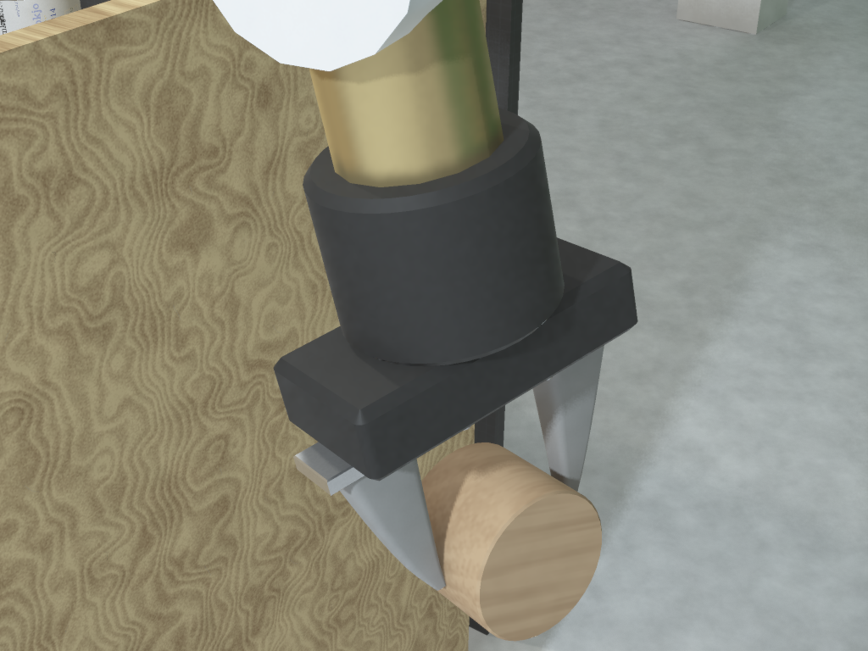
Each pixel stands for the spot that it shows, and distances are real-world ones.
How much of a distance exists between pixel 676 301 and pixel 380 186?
6.399 ft

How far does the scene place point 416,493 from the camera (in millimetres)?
396

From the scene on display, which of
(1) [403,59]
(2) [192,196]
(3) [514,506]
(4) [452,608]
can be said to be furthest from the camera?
(4) [452,608]

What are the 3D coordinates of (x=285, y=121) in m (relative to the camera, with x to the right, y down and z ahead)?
(-0.088, -0.121, 0.730)

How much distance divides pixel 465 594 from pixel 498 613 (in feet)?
0.04

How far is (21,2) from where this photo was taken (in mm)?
804

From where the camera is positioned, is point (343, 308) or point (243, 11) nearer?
point (243, 11)

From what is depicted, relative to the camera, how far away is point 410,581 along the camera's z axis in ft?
3.47

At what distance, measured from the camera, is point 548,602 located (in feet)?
1.41

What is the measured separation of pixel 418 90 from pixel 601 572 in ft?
4.51

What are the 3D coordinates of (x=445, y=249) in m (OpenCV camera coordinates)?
(0.003, -0.021, 0.340)

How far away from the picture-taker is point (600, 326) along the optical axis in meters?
0.40

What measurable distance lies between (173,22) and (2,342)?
18.4cm

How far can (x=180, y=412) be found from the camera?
73.1 cm

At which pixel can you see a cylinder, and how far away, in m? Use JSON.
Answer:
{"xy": [510, 540], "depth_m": 0.407}

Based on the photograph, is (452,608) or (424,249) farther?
(452,608)

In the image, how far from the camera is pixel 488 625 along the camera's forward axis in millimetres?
414

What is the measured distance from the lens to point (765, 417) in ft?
6.33
